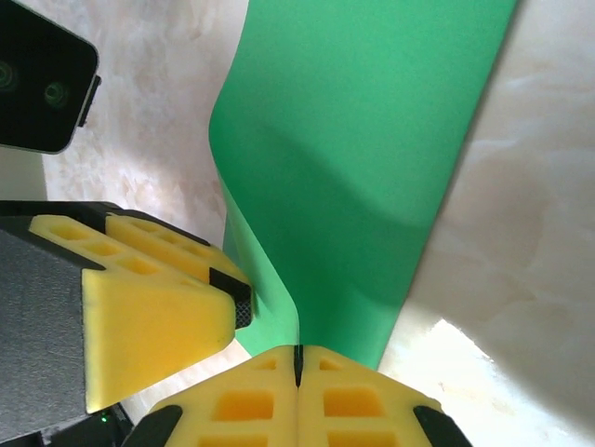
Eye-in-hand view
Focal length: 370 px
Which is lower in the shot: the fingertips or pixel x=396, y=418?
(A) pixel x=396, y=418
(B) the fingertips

A

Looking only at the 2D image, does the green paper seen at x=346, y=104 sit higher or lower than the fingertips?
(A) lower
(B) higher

B

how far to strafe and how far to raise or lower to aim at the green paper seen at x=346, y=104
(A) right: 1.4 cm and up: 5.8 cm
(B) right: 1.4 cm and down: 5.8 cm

A

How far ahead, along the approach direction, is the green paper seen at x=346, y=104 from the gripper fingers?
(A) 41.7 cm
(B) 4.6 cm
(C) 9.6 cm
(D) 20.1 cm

B

